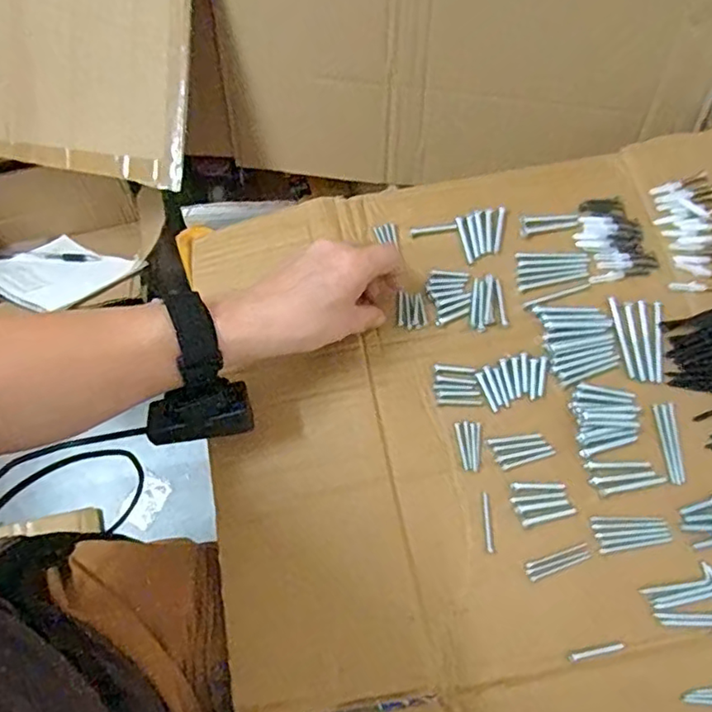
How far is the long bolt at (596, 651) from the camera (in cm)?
39.7
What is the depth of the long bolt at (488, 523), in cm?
42.3
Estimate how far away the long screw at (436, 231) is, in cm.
50.4
